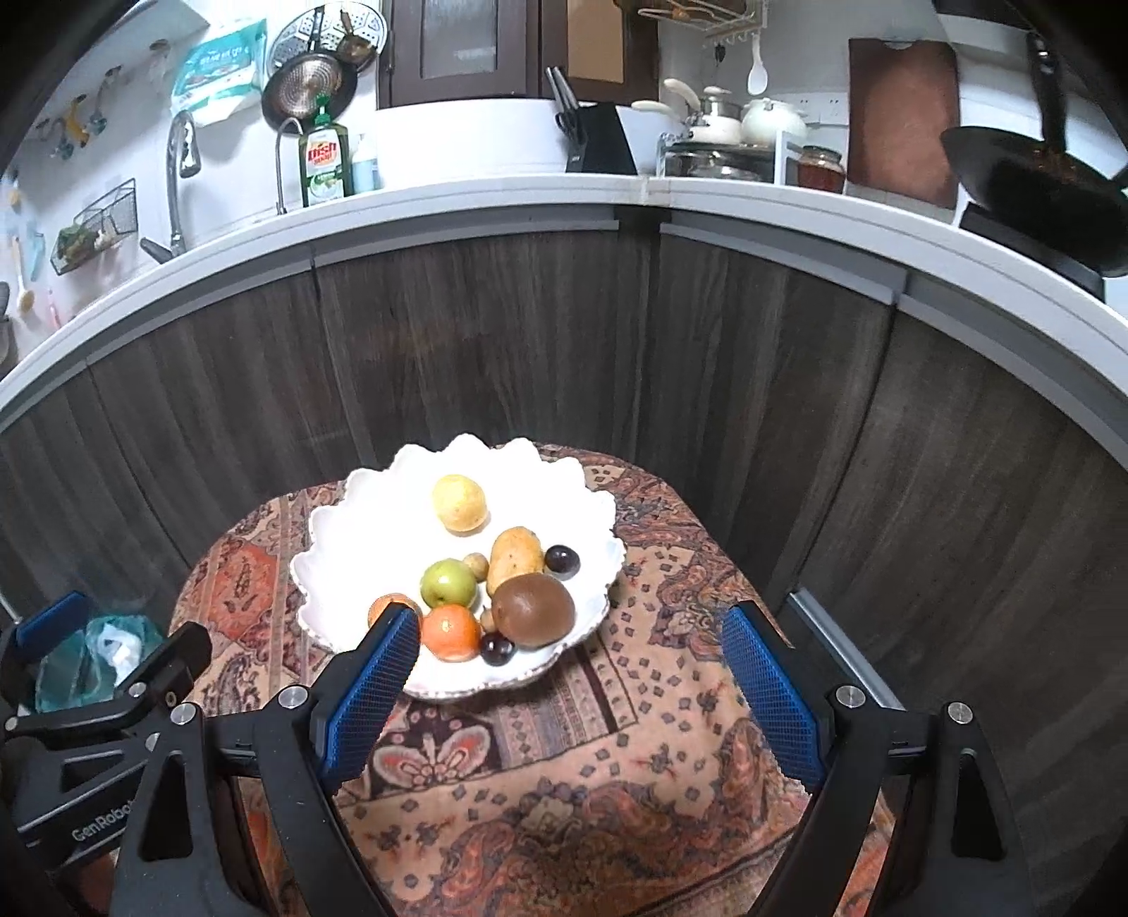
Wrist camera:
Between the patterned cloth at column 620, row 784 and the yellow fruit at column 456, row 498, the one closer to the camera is the patterned cloth.
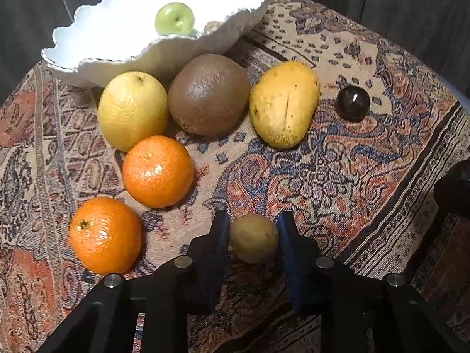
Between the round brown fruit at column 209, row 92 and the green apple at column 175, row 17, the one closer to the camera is the round brown fruit.
